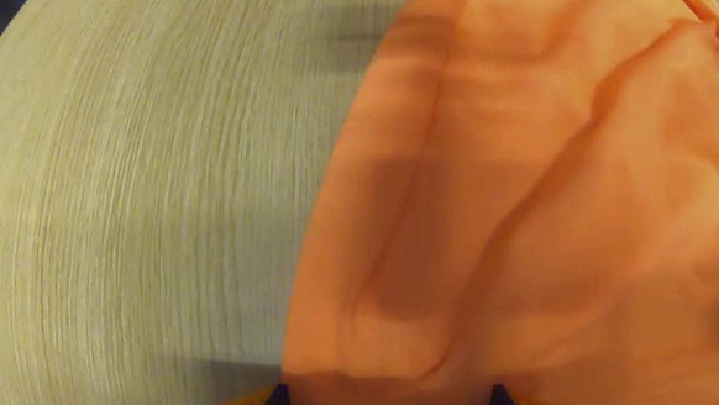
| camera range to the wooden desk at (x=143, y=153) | 180 millimeters |
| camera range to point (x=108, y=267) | 165 millimeters |
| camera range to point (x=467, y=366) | 132 millimeters |
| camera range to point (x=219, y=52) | 194 millimeters |
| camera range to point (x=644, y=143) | 146 millimeters |
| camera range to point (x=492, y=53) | 167 millimeters |
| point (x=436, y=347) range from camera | 135 millimeters |
